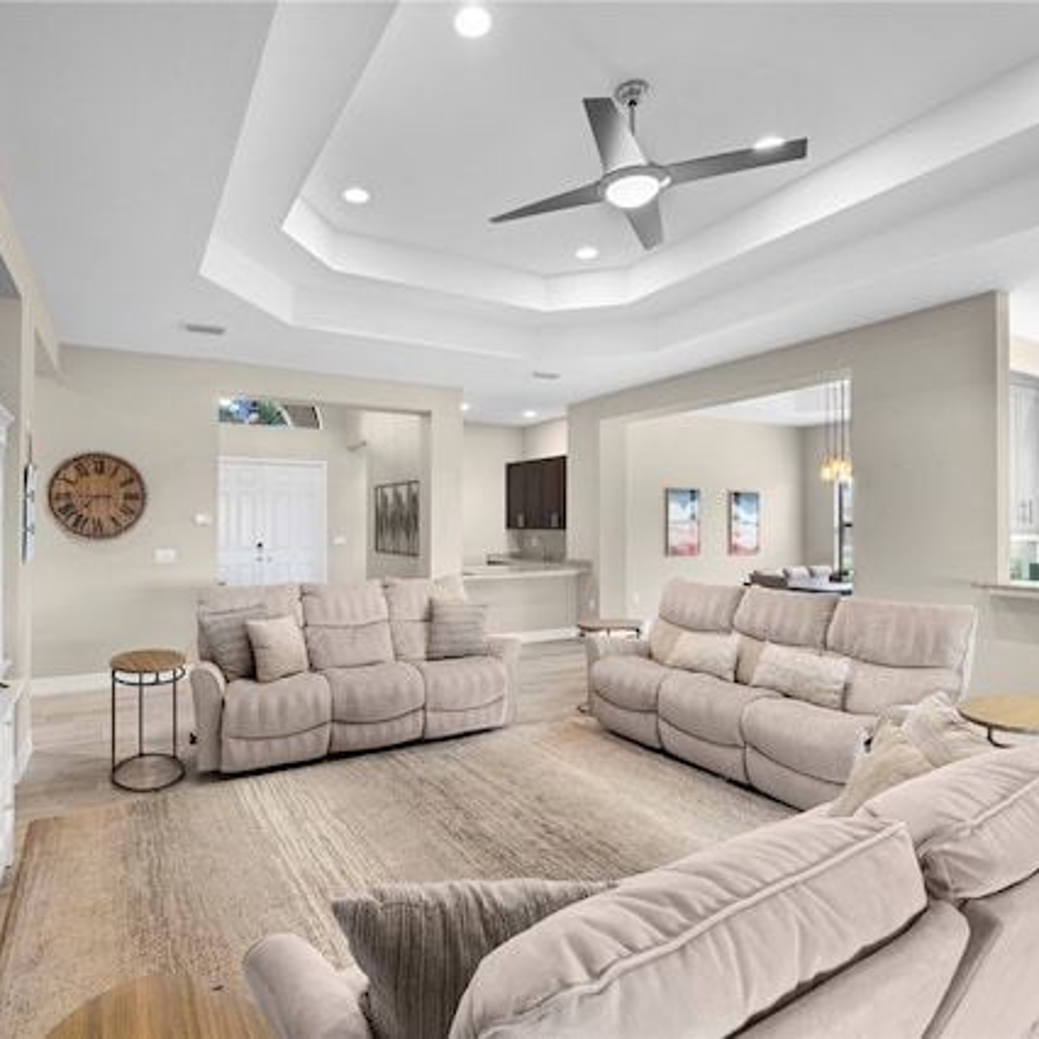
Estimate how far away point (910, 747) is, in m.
1.63
